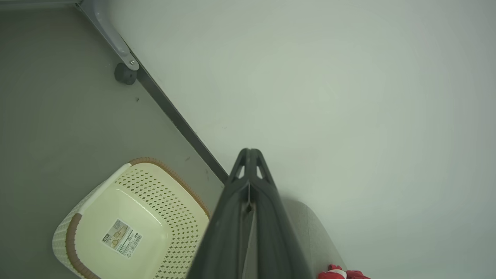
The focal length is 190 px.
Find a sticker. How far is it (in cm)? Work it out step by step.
Pixel: (123, 237)
Opposite edges: (109, 229), (136, 248)
Span in the image = sqrt((136 - 109)^2 + (248 - 229)^2) = 33 px
Actual span: about 8.2 cm
Depth = focal length * actual span / span in the image = 190 * 8.2 / 33 = 47.2 cm
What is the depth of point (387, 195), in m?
0.709
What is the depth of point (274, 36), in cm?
48.7
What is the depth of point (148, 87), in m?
0.630
